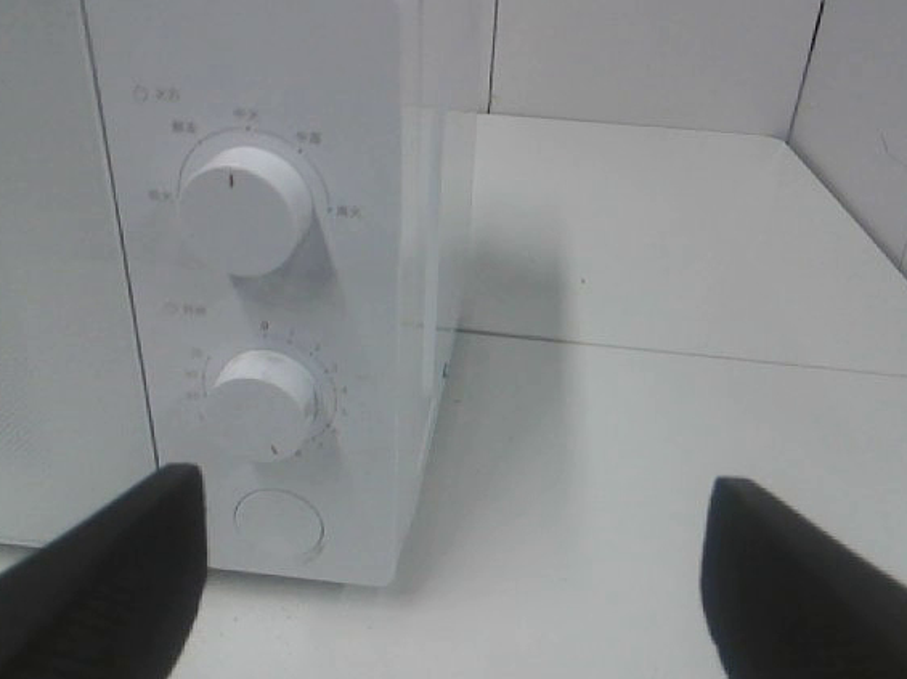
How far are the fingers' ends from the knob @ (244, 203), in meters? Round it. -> 0.15 meters.
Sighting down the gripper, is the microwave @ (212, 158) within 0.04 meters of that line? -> No.
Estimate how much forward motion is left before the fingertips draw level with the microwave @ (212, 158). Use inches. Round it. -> 6 inches.
